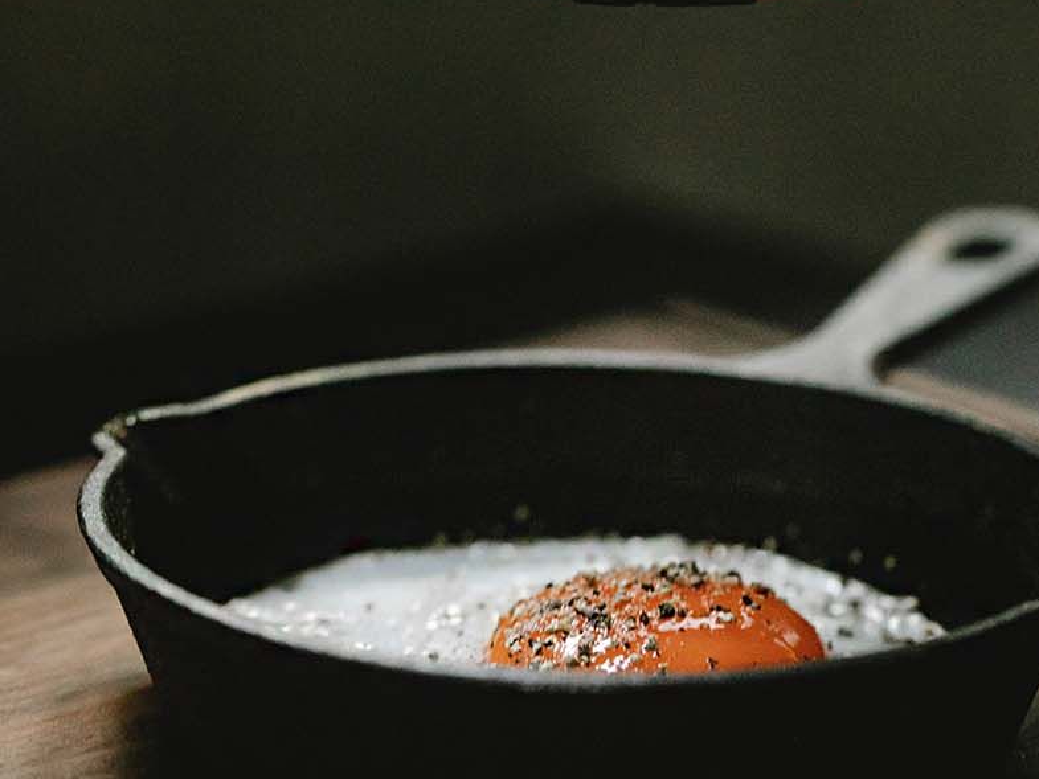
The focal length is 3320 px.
Looking at this picture, how long is the fried egg? Round it. Tell me briefly.
Probably 11 cm.
Estimate how far from the lens the fried egg is. Round it. Tell me briefly.
Roughly 52 cm from the viewpoint.
